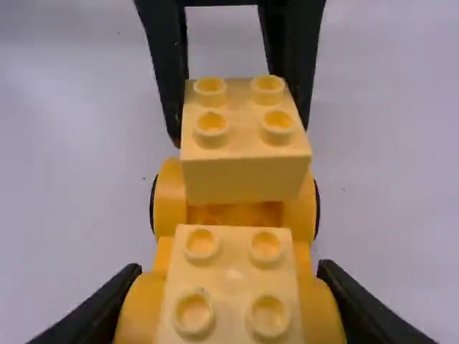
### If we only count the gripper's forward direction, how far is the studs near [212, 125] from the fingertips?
0.2 in

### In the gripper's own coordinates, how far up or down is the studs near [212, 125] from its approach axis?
up 2.0 in

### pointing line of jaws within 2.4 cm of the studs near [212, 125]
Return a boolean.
false

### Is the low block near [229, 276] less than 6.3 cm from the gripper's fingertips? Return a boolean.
true

